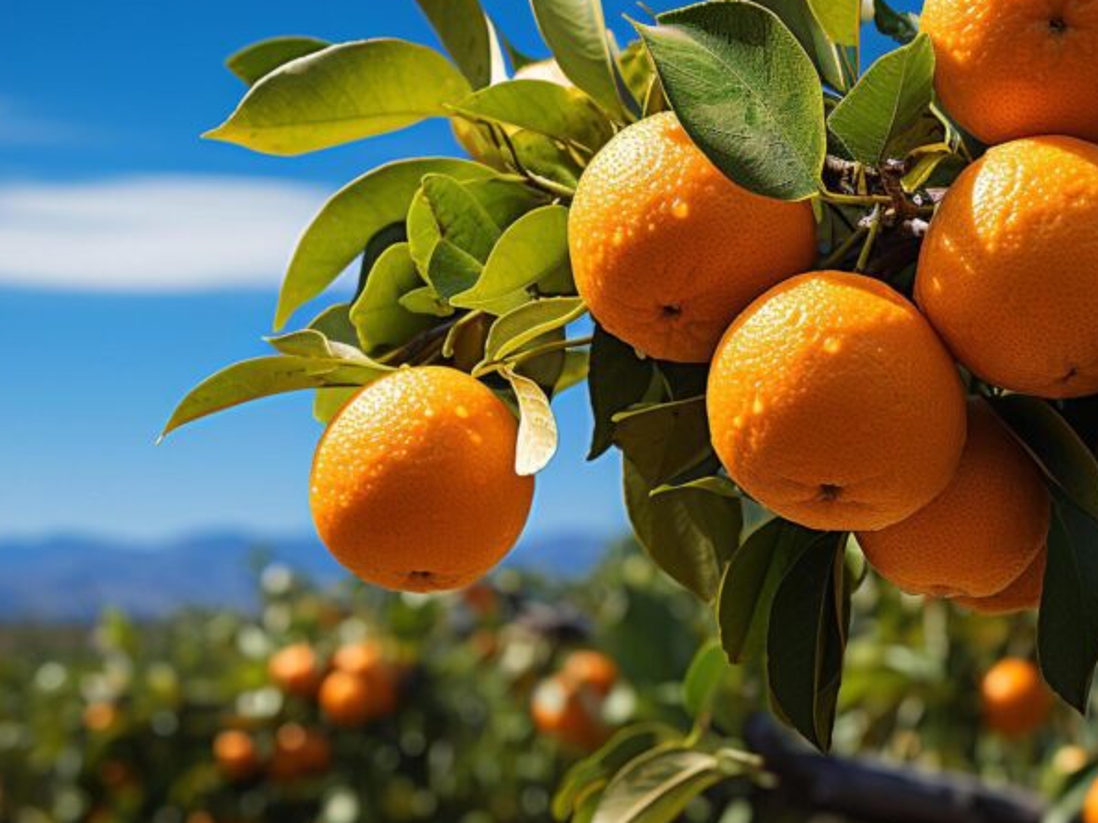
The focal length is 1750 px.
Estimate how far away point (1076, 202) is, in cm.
44.4
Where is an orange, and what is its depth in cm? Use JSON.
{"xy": [1054, 269], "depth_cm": 44.2}
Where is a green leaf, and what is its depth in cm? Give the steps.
Pixel: (342, 98)
Endpoints: (204, 134), (459, 73)
Span in pixels = √((459 − 204)² + (134 − 73)²) = 262 px
Actual span ≈ 8.4 cm
Distance from the camera = focal length × actual span / span in pixels = 1750 × 8.4 / 262 = 56.1 cm
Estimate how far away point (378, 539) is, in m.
0.53
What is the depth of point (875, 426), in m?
0.45
